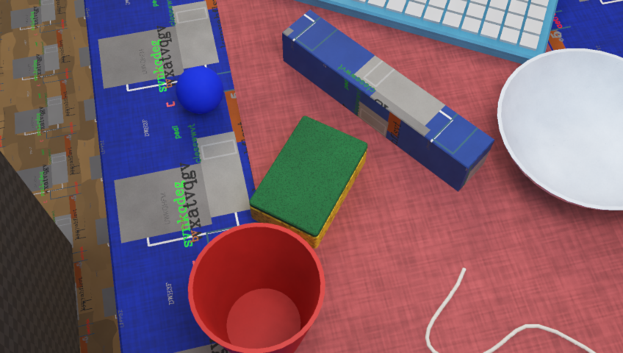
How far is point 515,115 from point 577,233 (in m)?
0.12

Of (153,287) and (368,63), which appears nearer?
(153,287)

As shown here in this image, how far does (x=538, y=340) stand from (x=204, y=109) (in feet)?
1.11

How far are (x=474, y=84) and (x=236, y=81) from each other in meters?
0.23

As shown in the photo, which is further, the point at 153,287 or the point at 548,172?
the point at 548,172

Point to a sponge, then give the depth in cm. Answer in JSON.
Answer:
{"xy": [309, 180], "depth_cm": 56.4}

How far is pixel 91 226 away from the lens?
4.971 feet

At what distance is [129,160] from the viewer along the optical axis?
1.997 ft

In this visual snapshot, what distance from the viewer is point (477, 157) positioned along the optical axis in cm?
56.2

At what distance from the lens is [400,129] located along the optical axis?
1.942 feet

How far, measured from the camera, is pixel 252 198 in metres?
0.56

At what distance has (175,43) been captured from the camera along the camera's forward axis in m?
0.67

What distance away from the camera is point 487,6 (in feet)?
2.23

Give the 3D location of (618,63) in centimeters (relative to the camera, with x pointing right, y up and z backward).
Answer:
(27.4, 10.1, -61.1)

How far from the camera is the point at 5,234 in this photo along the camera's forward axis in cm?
108.2

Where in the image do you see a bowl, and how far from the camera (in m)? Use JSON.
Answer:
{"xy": [568, 125], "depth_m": 0.624}

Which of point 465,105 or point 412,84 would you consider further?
point 465,105

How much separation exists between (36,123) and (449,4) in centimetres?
125.5

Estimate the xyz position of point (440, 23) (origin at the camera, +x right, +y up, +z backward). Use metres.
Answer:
(0.126, 0.150, -0.668)
